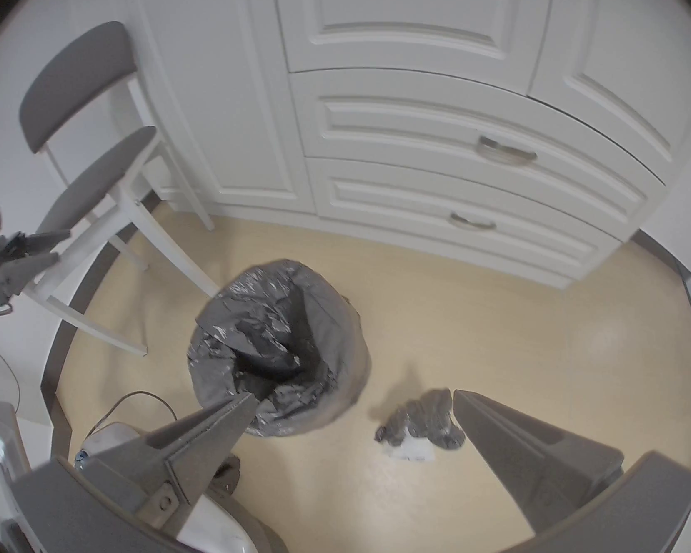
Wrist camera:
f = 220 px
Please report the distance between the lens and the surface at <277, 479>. Maybe 0.33 m.
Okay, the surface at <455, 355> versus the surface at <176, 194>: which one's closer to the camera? It looks like the surface at <455, 355> is nearer.
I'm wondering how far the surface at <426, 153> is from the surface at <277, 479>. approx 0.72 m
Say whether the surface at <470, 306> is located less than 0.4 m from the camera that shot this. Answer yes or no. no
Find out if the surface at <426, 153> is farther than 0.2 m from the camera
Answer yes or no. yes
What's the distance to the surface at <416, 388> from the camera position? It's 0.42 m away.
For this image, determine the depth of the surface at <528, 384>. 0.38 m or so.
